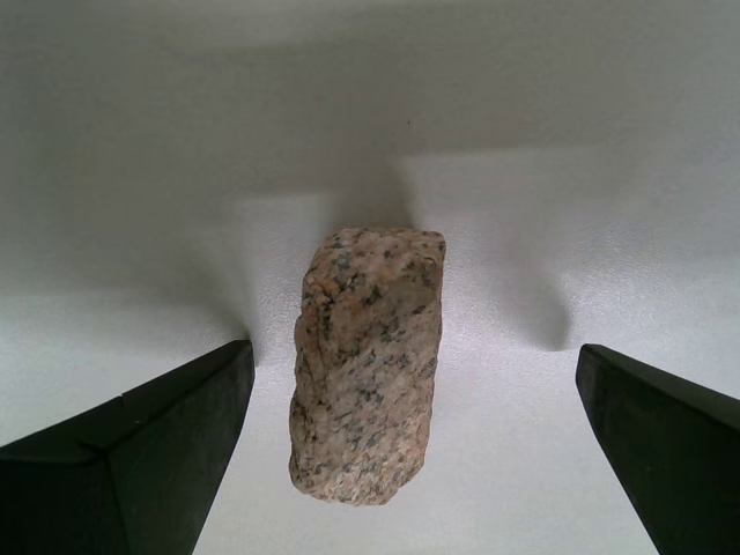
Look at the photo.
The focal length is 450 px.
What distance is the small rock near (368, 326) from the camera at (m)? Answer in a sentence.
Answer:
The small rock near (368, 326) appears at a camera distance of 0.077 m.
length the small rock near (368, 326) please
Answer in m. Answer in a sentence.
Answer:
Based on the photo, the length of the small rock near (368, 326) is estimated at 0.060 m.
